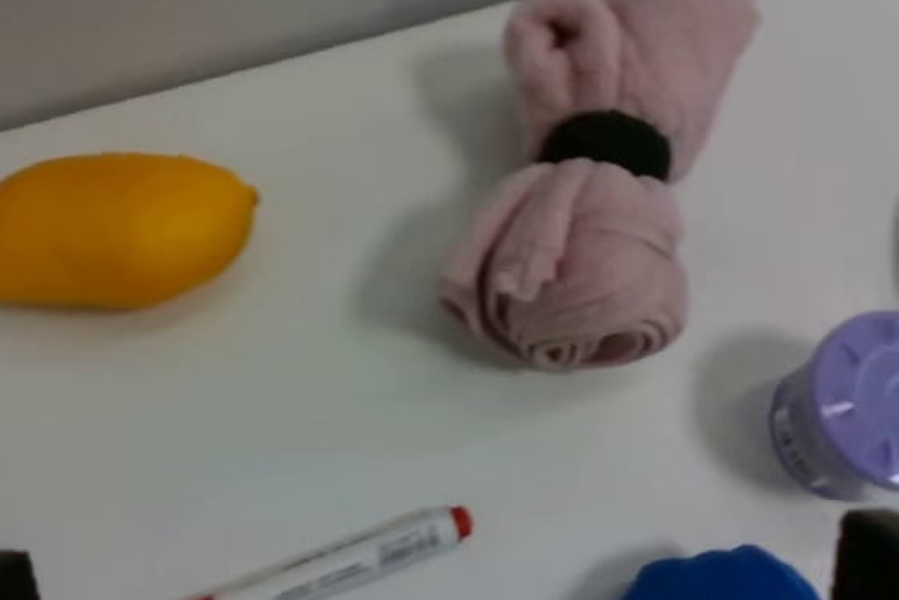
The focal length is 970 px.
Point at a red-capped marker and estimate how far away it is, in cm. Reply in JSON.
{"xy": [296, 584], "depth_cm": 34.7}
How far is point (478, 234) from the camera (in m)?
0.37
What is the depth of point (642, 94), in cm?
38.9
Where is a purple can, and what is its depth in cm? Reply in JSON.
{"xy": [843, 402], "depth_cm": 36.1}
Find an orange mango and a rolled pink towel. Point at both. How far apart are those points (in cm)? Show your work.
Orange mango: pixel (103, 227), depth: about 35.6 cm
Rolled pink towel: pixel (594, 234), depth: about 35.2 cm
Gap across the image: about 17.8 cm
Depth gap = 35.6 - 35.2 = 0.4 cm
Straight-line distance = sqrt(gap across the image^2 + depth gap^2) = sqrt(17.8^2 + 0.4^2) = 17.8 cm
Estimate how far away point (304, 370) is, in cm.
39.0
